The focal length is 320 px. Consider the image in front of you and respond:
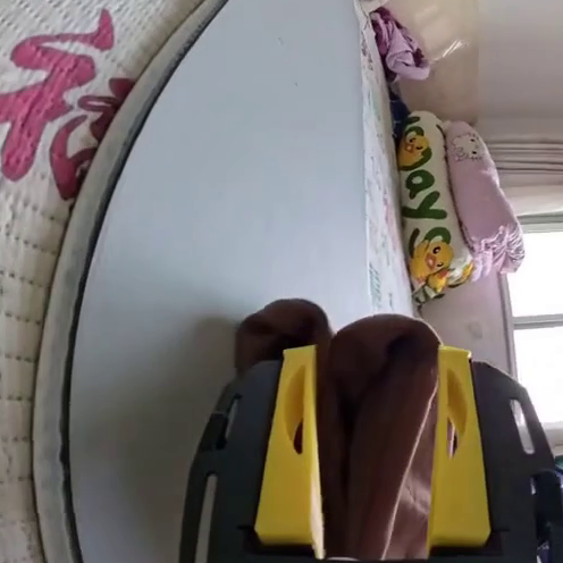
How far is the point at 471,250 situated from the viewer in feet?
3.82

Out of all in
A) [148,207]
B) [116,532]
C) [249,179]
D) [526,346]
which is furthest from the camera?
[526,346]

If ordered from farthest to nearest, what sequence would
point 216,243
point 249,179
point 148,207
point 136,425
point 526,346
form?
point 526,346 → point 249,179 → point 216,243 → point 148,207 → point 136,425

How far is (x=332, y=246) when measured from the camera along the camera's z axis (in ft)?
1.21

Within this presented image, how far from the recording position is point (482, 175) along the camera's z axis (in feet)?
3.84

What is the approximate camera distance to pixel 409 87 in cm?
168.7

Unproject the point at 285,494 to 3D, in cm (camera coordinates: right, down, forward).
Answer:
(-0.2, 4.9, 6.4)

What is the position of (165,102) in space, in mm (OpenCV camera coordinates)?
(-64, -91, 152)

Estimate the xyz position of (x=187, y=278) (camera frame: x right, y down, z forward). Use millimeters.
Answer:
(-46, -2, 157)

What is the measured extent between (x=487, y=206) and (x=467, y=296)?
25.03 inches

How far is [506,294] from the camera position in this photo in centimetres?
149.1

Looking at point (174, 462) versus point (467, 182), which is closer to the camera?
point (174, 462)

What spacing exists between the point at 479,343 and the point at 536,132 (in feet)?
4.92

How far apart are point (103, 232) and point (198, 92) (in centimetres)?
10.8

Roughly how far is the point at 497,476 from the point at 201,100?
0.22 meters

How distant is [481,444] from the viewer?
2.45 inches

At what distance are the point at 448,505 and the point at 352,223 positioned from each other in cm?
44.7

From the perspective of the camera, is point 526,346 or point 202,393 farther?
point 526,346

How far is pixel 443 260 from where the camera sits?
117.7 centimetres

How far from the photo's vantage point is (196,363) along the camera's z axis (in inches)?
5.94

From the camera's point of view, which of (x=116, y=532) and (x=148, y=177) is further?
(x=148, y=177)

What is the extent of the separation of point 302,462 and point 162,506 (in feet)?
0.26

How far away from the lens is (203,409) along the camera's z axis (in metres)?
0.15
